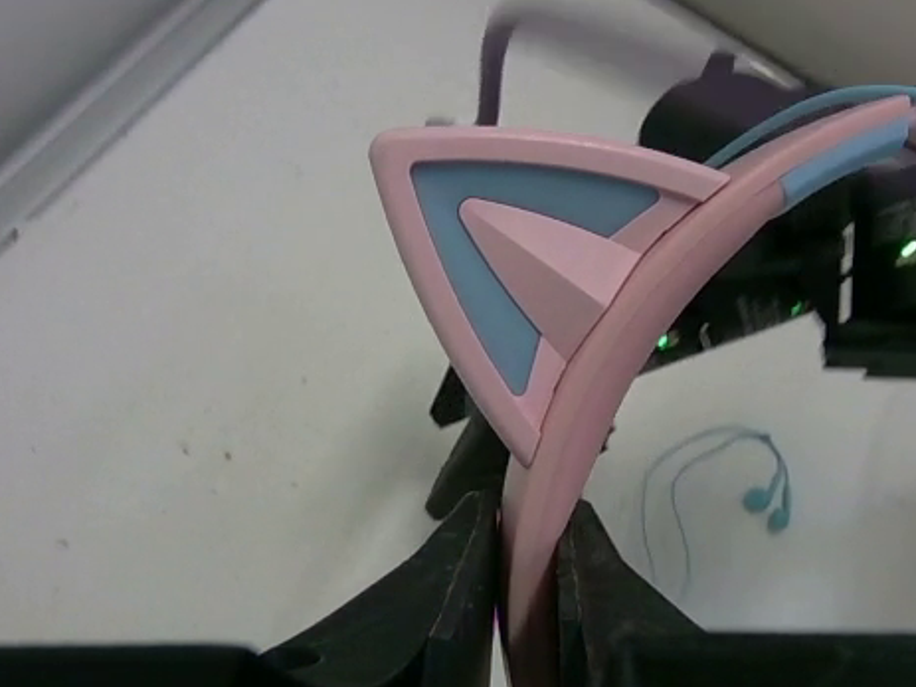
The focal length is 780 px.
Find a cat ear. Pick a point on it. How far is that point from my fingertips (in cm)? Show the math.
Where the fingertips would meet: pixel (524, 503), depth ≈ 14.9 cm
Cat ear: pixel (523, 228), depth ≈ 11.6 cm
Forward = object depth - fingertip depth = 11.6 - 14.9 = -3.3 cm
Right of the fingertips ≈ 0.1 cm
Down from the fingertips ≈ -4.5 cm
Distance = √(forward² + right² + down²) = √((-3.3)² + 0.1² + (-4.5)²) = 5.6 cm
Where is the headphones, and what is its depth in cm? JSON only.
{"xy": [554, 250], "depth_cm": 11.7}
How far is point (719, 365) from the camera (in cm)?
58.8
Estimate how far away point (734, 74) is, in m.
0.27
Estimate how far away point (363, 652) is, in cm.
7.6
